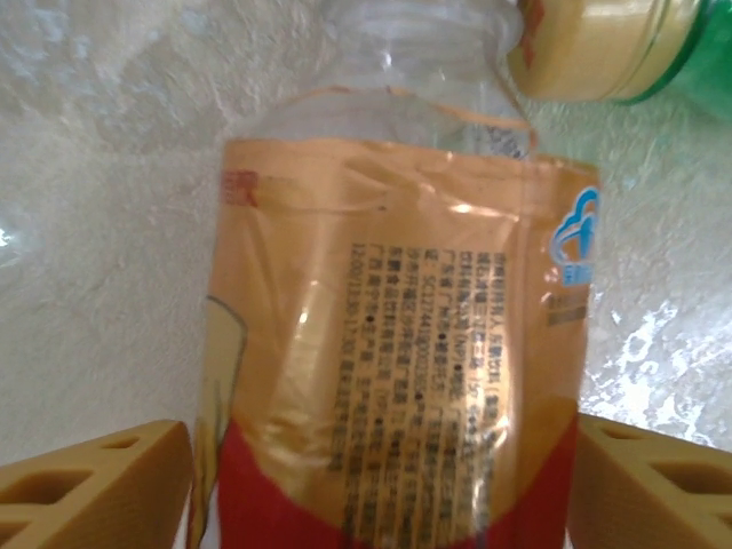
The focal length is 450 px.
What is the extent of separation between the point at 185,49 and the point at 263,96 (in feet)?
0.066

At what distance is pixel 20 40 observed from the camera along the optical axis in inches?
3.91

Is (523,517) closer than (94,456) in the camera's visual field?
Yes

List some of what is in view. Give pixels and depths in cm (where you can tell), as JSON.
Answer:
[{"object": "orange-labelled bottle", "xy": [400, 343], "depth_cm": 4.9}, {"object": "green bottle", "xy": [700, 64]}]

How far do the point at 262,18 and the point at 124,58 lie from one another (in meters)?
0.033

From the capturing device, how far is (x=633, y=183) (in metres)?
0.102

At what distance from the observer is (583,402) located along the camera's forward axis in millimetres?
110

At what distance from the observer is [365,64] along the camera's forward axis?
0.326ft

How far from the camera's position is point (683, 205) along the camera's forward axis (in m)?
0.103

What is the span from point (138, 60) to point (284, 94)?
3.4 centimetres

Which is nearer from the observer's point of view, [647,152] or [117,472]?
[117,472]

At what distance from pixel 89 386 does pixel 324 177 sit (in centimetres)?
9.6

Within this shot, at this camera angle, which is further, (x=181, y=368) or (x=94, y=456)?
(x=181, y=368)

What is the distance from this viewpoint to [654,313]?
0.107 m

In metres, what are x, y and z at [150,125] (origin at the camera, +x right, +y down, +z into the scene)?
(-0.048, -0.034, 0.102)

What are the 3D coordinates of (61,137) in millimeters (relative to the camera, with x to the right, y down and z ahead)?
(-69, -31, 102)

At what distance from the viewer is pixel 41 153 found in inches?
4.04

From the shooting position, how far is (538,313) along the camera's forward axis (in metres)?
0.052
